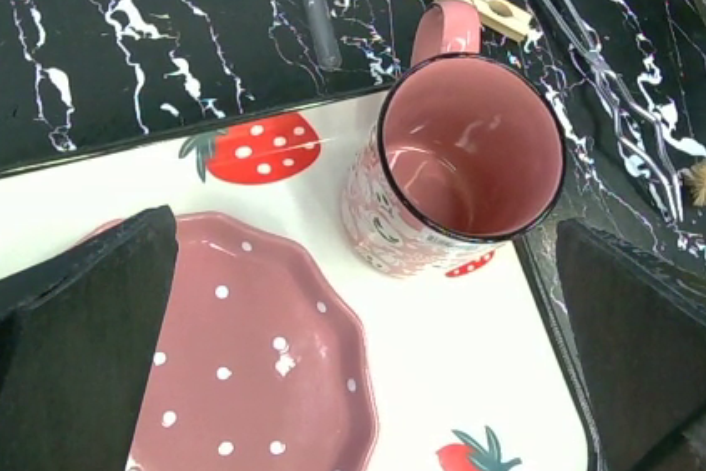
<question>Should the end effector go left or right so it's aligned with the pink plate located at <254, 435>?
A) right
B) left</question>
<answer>B) left</answer>
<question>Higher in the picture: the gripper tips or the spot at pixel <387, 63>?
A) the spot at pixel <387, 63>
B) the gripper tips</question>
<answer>A) the spot at pixel <387, 63></answer>
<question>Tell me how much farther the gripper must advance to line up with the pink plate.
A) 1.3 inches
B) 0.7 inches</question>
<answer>B) 0.7 inches</answer>
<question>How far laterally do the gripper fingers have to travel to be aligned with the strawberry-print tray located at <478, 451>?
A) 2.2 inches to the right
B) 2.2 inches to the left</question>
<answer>A) 2.2 inches to the right</answer>
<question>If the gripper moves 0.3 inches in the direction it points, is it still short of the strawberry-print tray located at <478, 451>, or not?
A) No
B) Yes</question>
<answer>B) Yes</answer>
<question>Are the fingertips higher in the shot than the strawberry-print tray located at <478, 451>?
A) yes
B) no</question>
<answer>A) yes</answer>
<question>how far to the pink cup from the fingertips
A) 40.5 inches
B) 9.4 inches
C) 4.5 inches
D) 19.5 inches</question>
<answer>B) 9.4 inches</answer>
